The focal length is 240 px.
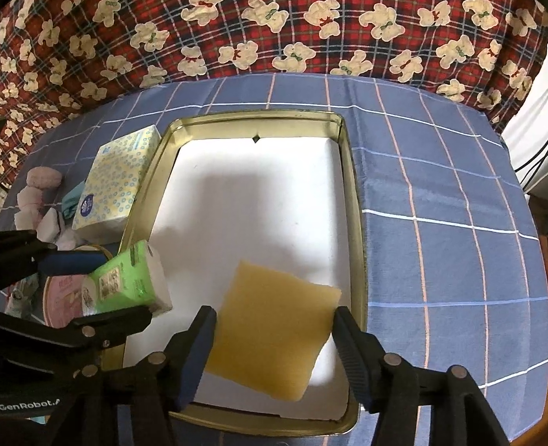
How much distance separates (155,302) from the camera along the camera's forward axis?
12.5cm

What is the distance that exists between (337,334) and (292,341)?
0.022 meters

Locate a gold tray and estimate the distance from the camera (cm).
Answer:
[353,197], 18.8 cm

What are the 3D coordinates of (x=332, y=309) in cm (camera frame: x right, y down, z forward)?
(2.9, 4.2, 10.9)

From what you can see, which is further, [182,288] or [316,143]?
[316,143]

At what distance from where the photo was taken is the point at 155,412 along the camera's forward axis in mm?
44

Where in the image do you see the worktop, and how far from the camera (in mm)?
(446, 197), 237 mm

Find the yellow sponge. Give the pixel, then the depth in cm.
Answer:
(274, 327), 10.8 cm

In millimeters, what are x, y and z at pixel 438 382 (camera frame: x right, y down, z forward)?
(59, 54, 56)

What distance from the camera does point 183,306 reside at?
0.635 ft

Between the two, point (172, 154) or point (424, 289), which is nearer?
point (424, 289)

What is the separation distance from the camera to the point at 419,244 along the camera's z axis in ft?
0.699

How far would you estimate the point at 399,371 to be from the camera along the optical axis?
61mm

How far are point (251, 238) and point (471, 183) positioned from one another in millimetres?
301

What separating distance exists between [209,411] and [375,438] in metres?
0.159

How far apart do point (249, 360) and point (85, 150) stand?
0.462 meters

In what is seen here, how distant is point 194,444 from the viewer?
0.137m

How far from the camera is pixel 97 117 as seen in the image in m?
0.388

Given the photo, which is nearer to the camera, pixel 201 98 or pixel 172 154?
pixel 172 154

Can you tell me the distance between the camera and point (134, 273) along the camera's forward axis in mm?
130
